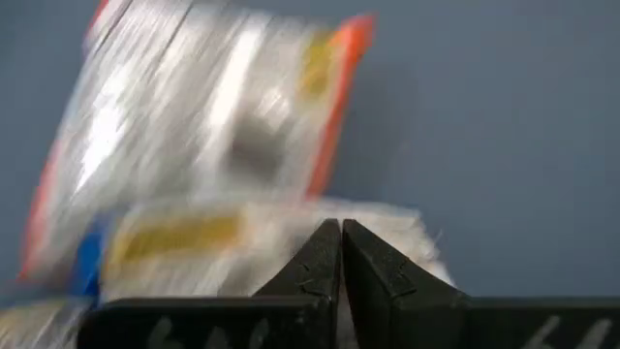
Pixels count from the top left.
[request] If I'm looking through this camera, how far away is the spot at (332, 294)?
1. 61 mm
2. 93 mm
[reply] 1
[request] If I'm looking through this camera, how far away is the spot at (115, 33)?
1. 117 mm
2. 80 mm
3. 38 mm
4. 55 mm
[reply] 1
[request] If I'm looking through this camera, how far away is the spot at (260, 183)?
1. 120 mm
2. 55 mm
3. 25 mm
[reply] 1
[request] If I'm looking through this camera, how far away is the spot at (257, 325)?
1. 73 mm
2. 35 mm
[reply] 2
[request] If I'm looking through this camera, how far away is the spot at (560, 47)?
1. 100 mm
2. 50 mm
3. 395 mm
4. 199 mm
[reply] 4
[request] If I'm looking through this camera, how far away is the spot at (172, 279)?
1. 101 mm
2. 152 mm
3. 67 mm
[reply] 1
